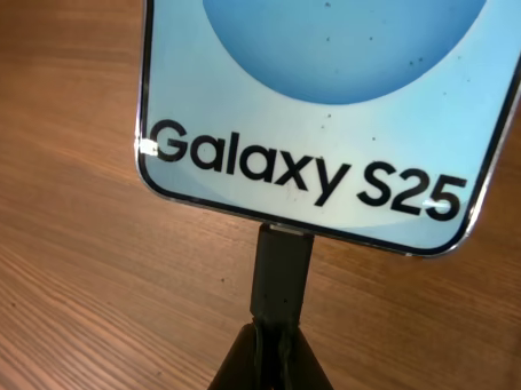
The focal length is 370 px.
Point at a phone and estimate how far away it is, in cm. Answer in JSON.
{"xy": [328, 104], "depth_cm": 7.0}
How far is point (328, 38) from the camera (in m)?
0.068
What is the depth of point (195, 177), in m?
0.079
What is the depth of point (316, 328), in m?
0.300
